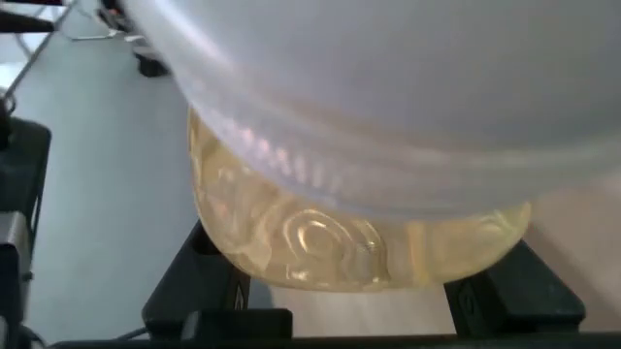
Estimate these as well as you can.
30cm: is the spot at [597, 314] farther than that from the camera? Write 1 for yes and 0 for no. 1
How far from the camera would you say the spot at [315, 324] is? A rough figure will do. Roughly 42cm from the viewpoint.
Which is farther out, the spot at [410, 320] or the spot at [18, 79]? The spot at [18, 79], by depth.
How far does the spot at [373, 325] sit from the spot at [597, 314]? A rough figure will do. Roughly 28cm in a straight line.
